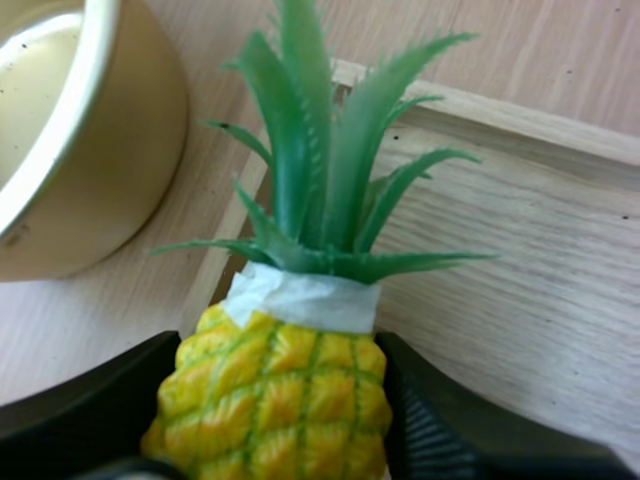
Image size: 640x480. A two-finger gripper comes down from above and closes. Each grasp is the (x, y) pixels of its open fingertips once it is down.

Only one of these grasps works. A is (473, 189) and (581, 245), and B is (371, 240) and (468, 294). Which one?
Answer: B

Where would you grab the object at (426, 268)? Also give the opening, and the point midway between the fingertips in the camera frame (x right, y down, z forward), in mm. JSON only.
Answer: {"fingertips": [[359, 288], [481, 242]], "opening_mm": 40, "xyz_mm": [30, 7, 123]}

